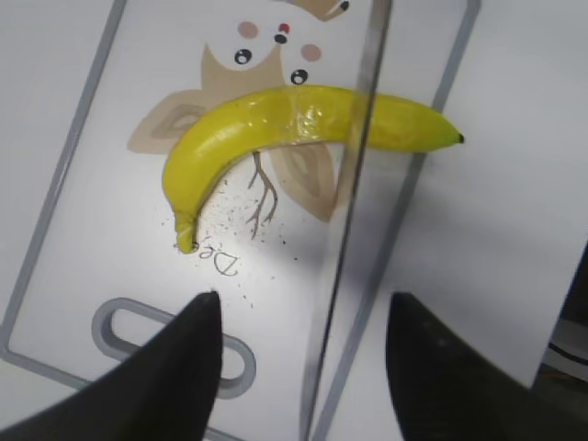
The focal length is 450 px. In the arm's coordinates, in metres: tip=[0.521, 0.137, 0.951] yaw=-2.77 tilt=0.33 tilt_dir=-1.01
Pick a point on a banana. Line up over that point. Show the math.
Banana: pixel (295, 115)
Where the gripper would land: (317, 247)
Gap right in the image ~ -0.013 m
Gap up in the image ~ 0.081 m
Image right, in the arm's axes = (cos(yaw), sin(yaw)) = (cos(-2.77), sin(-2.77)) = (-0.932, -0.363)
Image up, in the arm's axes = (-sin(yaw), cos(yaw)) = (0.363, -0.932)
Move = gap right * image right + gap up * image up = -0.013 * (-0.932, -0.363) + 0.081 * (0.363, -0.932) = (0.042, -0.071) m
Target = tip + move = (0.521, 0.137) + (0.042, -0.071) = (0.563, 0.066) m
Distance to move = sqrt(0.042**2 + (-0.071)**2) = 0.082 m
Lined up already (within 0.02 m)? 0.082 >= 0.02, so no
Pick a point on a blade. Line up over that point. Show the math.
Blade: pixel (358, 130)
Where the gripper would land: (317, 247)
Gap right in the image ~ 0.024 m
Gap up in the image ~ 0.072 m
Image right, in the arm's axes = (cos(yaw), sin(yaw)) = (cos(-2.77), sin(-2.77)) = (-0.932, -0.363)
Image up, in the arm's axes = (-sin(yaw), cos(yaw)) = (0.363, -0.932)
Move = gap right * image right + gap up * image up = 0.024 * (-0.932, -0.363) + 0.072 * (0.363, -0.932) = (0.004, -0.076) m
Target = tip + move = (0.521, 0.137) + (0.004, -0.076) = (0.525, 0.061) m
Distance to move = sqrt(0.004**2 + (-0.076)**2) = 0.076 m
Lined up already (within 0.02 m)? 0.076 >= 0.02, so no
